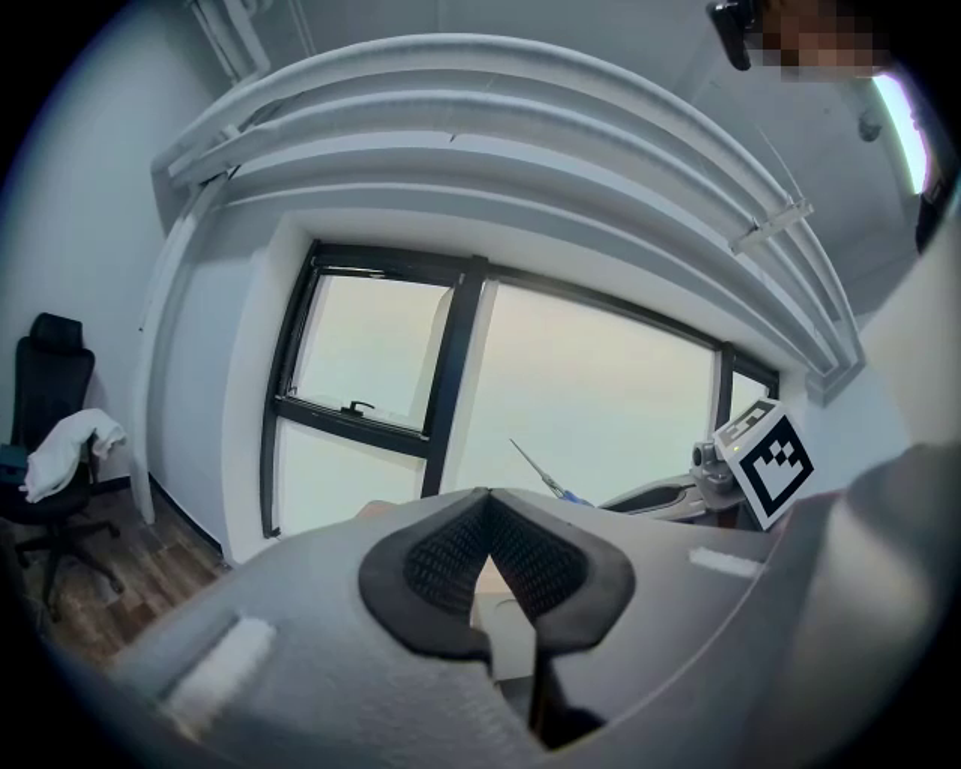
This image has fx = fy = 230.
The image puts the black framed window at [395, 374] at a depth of 1016mm.
